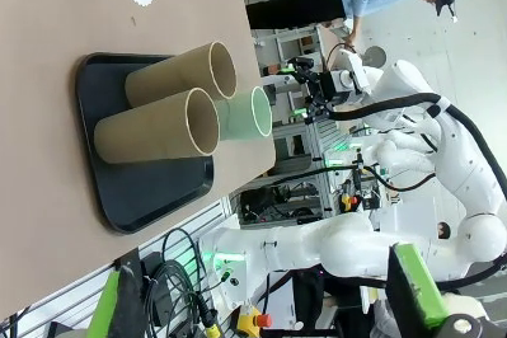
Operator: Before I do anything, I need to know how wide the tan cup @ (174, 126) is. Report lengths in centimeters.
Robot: about 7 cm
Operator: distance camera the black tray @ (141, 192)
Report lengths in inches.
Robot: about 27 in
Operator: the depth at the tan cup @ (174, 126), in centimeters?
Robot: about 55 cm
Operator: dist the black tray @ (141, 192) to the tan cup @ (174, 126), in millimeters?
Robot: about 190 mm
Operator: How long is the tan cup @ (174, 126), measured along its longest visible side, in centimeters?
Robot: about 17 cm
